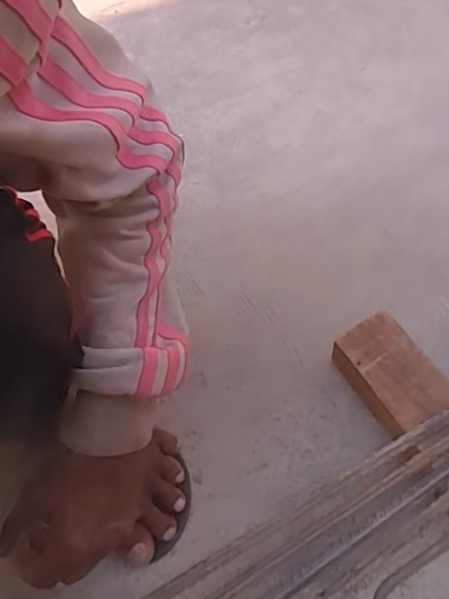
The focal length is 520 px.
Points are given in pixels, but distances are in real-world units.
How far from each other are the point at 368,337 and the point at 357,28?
0.647m

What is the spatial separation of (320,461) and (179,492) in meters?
0.144

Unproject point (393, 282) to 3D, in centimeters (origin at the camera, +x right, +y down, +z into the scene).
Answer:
(21.6, -2.6, 66.3)

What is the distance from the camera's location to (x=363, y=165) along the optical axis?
75.9cm

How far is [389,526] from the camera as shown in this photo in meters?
0.459

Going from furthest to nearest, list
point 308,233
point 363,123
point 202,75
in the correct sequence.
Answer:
point 202,75, point 363,123, point 308,233

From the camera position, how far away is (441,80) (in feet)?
2.668

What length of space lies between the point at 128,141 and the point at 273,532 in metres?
0.351

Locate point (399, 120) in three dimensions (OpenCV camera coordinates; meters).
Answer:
(0.276, -0.284, 0.790)

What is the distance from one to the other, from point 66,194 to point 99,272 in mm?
80

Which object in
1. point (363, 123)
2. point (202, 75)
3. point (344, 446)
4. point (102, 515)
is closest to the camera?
point (102, 515)

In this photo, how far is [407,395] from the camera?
0.518 m

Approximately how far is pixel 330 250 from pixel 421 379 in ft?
0.751

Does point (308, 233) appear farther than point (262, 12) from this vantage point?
No

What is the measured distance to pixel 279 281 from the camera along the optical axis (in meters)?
0.673

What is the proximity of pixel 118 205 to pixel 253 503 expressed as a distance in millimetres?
336

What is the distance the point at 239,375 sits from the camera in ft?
1.990

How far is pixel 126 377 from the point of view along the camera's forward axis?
1.265 ft

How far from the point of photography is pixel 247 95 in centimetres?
84.6

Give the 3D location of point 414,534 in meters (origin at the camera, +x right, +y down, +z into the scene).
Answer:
(0.160, 0.192, 0.462)

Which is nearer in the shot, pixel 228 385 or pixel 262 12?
pixel 228 385

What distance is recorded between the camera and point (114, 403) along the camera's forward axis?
15.66 inches
